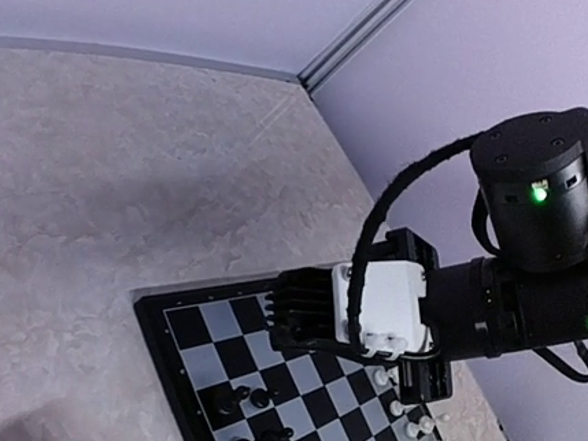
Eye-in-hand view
Point (55,39) is at a depth of 45.9 centimeters.
The camera depth at point (29,128) is 36.4 centimeters.
As the crow flies, point (29,128) to point (88,132) is 5.8 centimeters.
